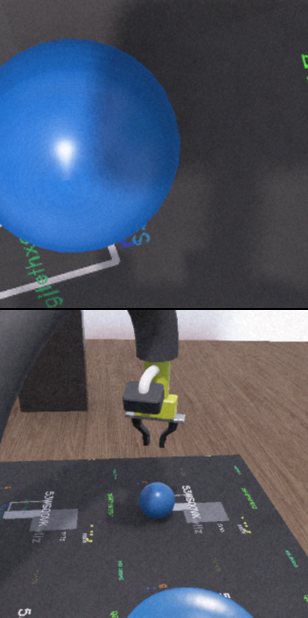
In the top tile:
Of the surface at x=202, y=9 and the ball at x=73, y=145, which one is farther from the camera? surface at x=202, y=9
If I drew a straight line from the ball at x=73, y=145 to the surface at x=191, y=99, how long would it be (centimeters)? 7.6
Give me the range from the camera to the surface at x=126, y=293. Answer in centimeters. 28.1
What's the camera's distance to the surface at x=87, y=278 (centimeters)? 27.7
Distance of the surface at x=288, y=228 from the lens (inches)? 10.8
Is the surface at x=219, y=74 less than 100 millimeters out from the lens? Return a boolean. false
